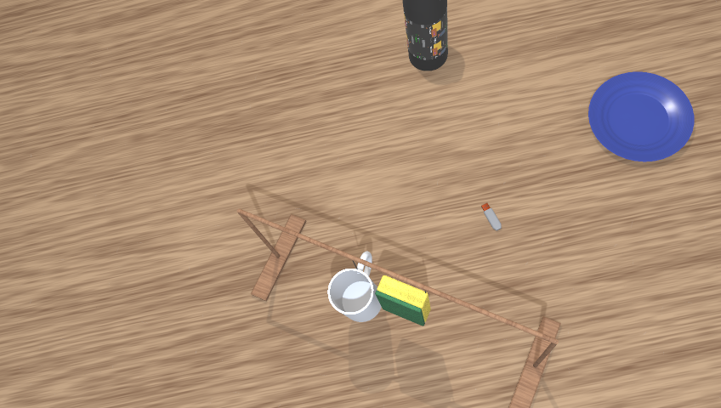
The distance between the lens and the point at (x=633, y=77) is four feet.
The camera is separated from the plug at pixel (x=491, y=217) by four feet.
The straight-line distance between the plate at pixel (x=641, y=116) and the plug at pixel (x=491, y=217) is one foot.
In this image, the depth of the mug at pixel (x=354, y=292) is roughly four feet.
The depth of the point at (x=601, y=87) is four feet.
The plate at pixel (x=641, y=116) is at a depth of four feet.
